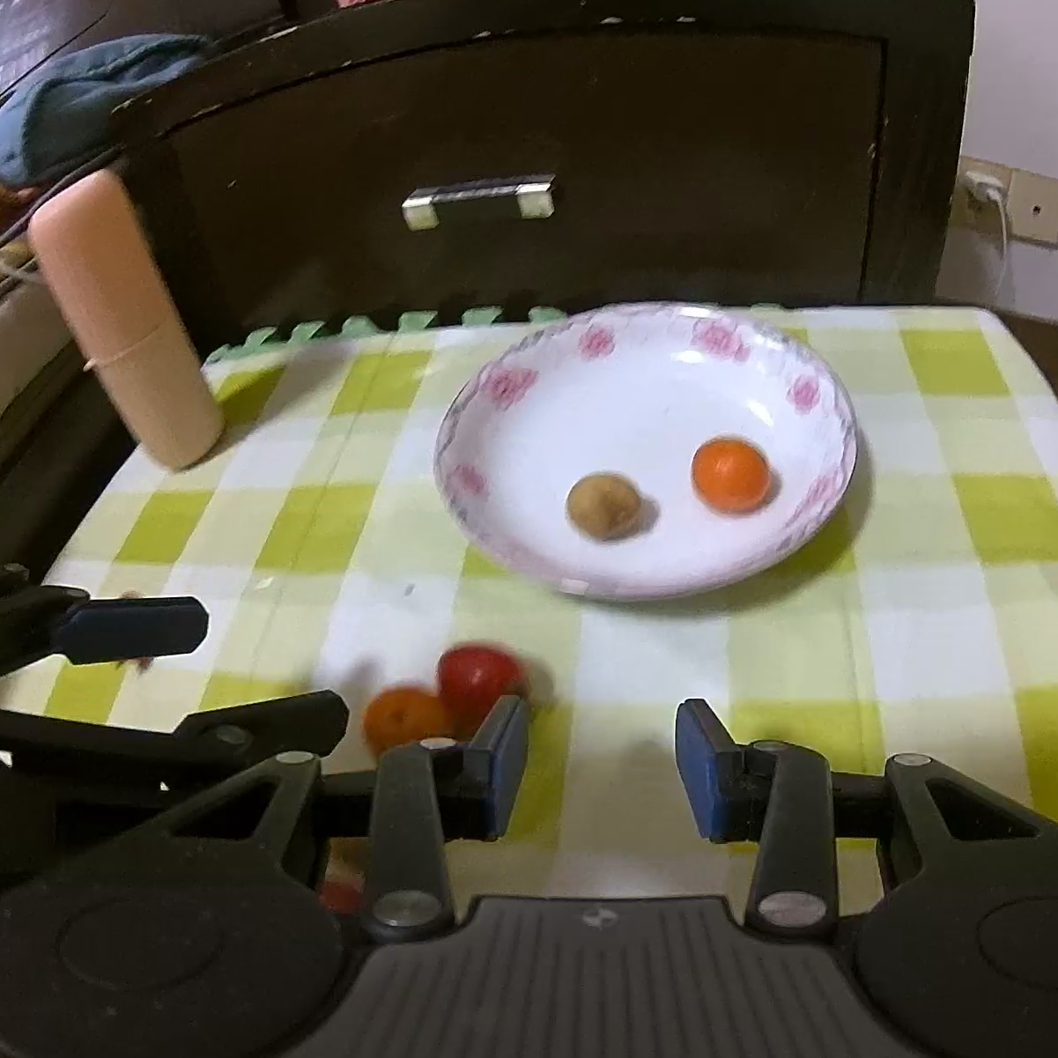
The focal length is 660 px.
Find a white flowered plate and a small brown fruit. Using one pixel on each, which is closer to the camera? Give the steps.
White flowered plate: at (629, 388), depth: about 32.6 cm
Small brown fruit: at (604, 504), depth: about 25.8 cm
Comparison: 25.8 < 32.6
Closer: small brown fruit
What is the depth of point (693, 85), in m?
0.274
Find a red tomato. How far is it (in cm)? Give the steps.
Location: (472, 675)
Opposite edges: (443, 704), (512, 655)
Apparent size = sqrt((512 - 443)^2 + (704 - 655)^2) = 85 px
True size: about 3.0 cm
Depth = focal length * true size / apparent size = 660 * 3.0 / 85 = 23.3 cm
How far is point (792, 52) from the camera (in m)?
0.248
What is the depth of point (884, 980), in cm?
4.4
